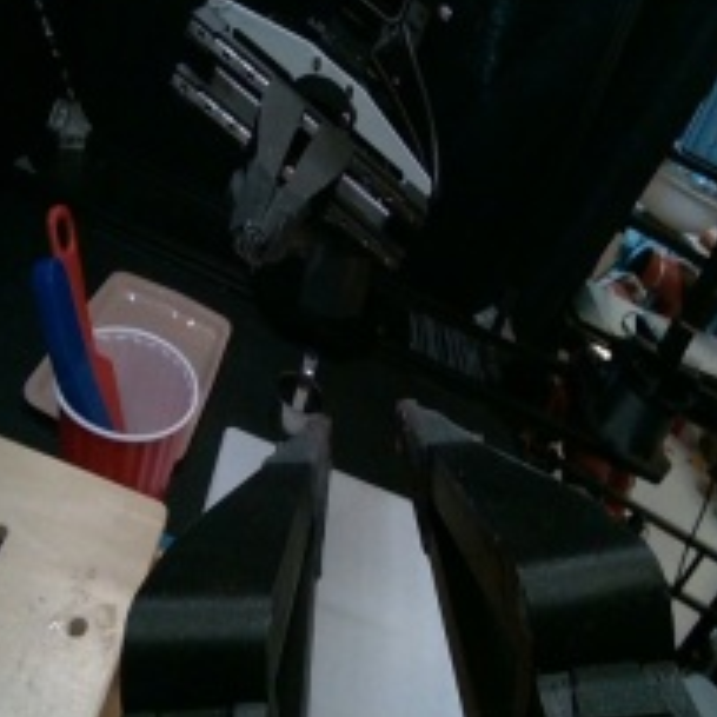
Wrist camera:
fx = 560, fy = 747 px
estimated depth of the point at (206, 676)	70 millimeters
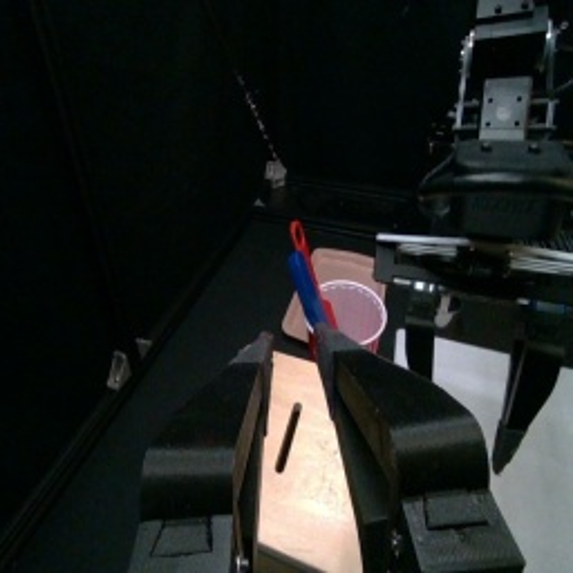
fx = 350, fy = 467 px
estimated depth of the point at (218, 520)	69 millimeters
